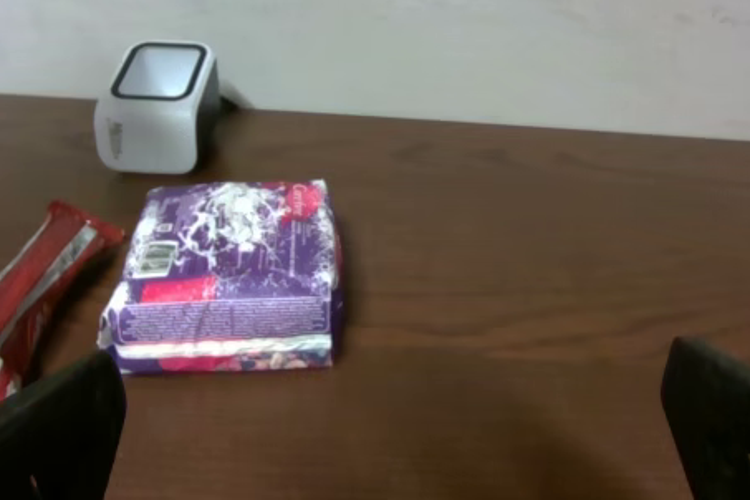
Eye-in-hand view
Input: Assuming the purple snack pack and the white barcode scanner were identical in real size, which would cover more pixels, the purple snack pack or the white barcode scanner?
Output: the purple snack pack
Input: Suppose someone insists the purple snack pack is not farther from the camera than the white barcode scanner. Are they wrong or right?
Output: right
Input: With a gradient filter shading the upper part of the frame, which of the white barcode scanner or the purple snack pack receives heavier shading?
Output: the white barcode scanner
